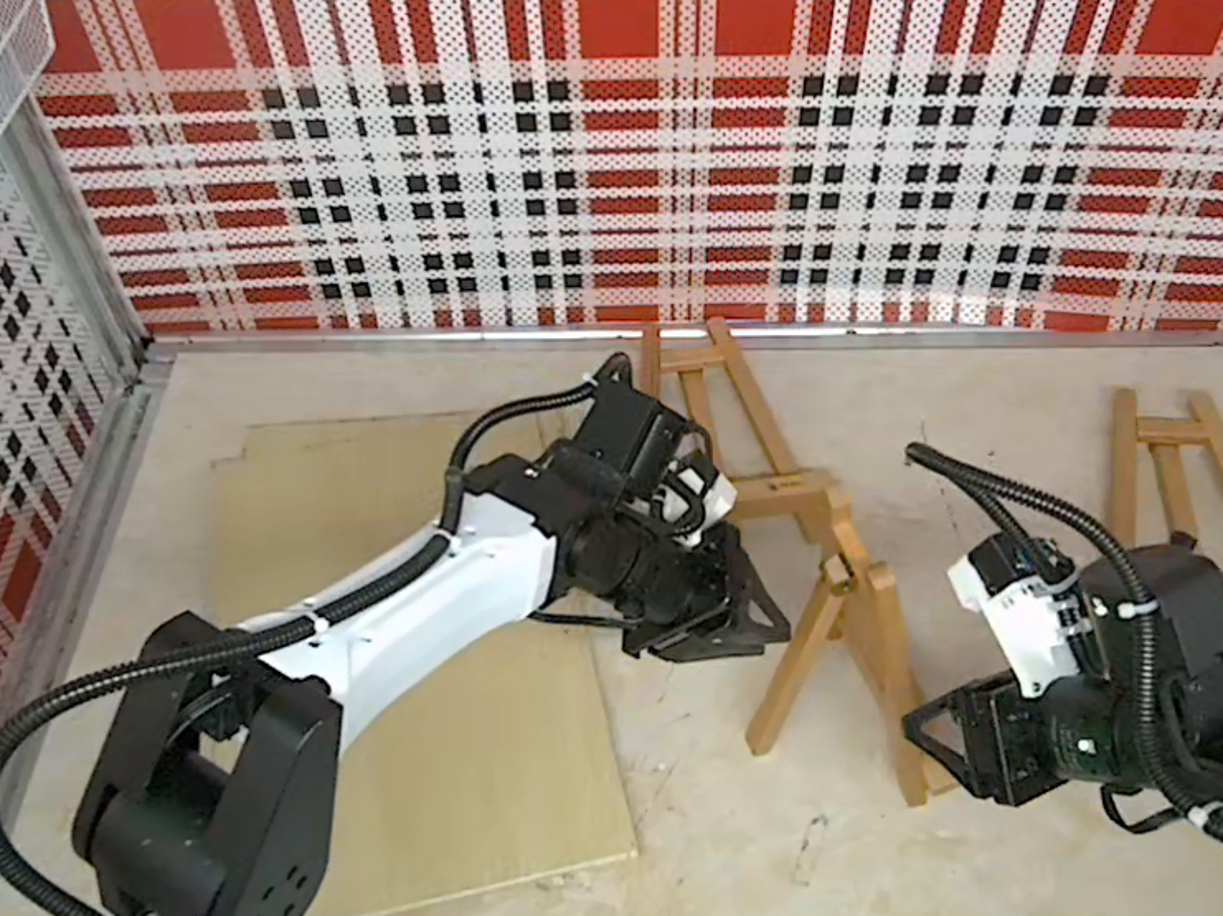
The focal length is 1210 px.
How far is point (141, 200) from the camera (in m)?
1.145
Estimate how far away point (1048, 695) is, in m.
0.680
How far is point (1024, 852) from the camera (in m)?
0.903
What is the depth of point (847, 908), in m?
0.872
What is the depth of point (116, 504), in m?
1.134
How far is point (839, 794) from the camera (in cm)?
92.8
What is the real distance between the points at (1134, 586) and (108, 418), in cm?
103.5
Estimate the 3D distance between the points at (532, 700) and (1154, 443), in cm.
62.7
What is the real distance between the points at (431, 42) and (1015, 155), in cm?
54.1
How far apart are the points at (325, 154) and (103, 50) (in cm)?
19.8
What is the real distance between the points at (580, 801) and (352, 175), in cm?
61.2
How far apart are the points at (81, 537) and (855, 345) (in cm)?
79.2
